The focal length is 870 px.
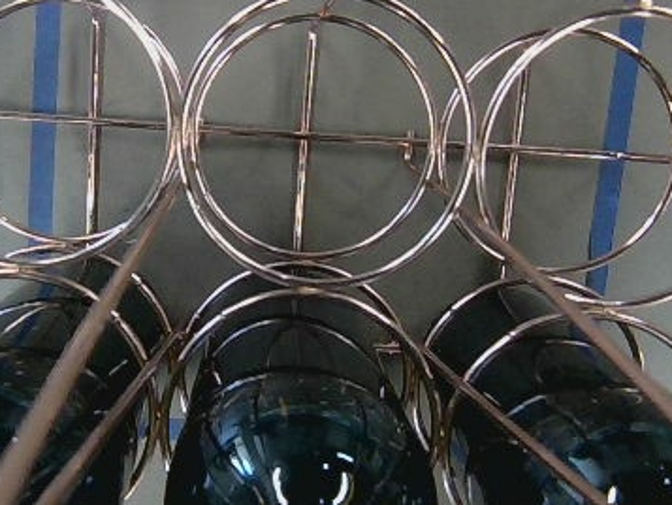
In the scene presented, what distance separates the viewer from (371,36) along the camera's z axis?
0.360 metres

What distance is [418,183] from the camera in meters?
0.368

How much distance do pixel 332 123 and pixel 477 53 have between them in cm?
6.6

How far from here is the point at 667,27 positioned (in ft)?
1.215

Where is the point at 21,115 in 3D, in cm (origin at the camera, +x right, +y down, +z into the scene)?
(-13.0, -5.6, 35.2)

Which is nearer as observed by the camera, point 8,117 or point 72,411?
point 72,411

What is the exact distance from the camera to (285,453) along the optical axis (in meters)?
0.200

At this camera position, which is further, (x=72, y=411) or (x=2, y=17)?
(x=2, y=17)

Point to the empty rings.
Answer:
(305, 117)

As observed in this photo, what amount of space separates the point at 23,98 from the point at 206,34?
8.0 centimetres

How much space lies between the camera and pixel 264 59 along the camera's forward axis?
359 mm

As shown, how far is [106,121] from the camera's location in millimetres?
355

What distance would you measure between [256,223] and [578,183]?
0.450 ft

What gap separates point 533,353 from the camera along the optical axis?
0.900ft

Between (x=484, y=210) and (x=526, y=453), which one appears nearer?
(x=526, y=453)

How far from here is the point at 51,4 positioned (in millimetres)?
351

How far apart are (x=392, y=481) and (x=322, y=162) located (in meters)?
0.185

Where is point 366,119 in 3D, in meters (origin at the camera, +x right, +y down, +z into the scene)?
(0.012, -0.055, 0.366)
